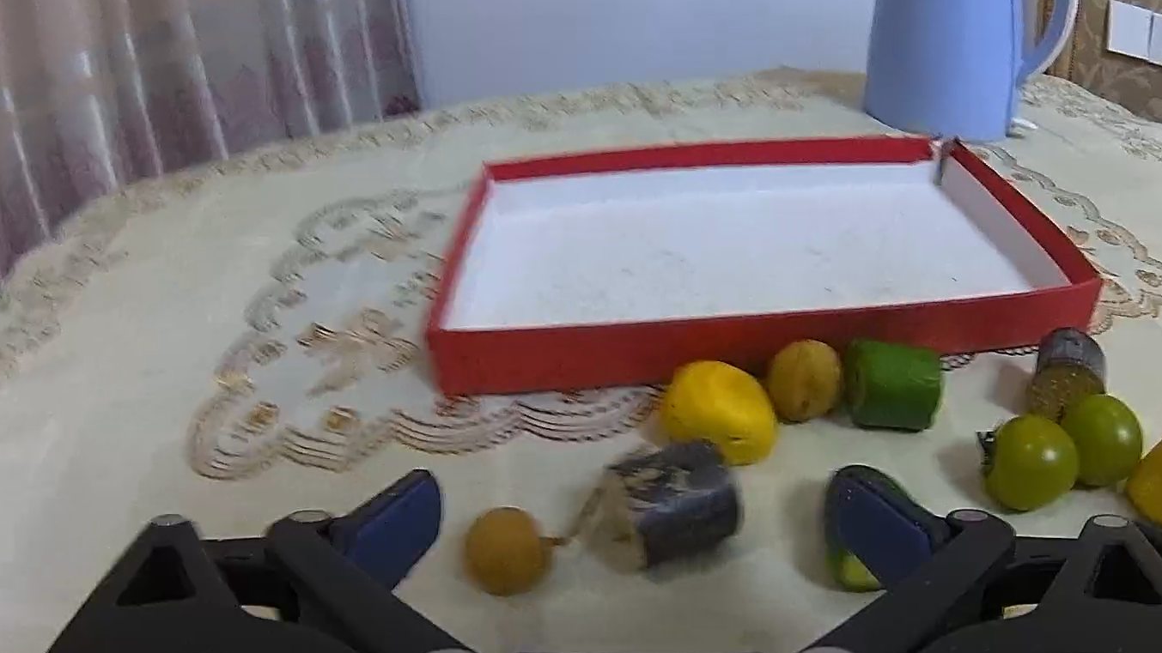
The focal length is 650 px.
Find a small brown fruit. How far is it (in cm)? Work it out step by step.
Pixel: (806, 381)
Edges: (792, 343), (815, 418)
Size in pixels = √((815 − 792)² + (418 − 343)²) = 78 px
Physical size ≈ 3.0 cm
Depth = focal length × physical size / size in pixels = 650 × 3.0 / 78 = 25.0 cm
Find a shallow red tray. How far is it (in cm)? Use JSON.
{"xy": [817, 327], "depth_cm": 24.8}
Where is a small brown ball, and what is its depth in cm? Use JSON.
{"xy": [506, 552], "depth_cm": 17.7}
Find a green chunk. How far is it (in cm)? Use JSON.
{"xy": [891, 384], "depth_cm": 22.3}
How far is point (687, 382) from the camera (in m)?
0.231
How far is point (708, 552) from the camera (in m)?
0.198
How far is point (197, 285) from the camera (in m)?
0.365
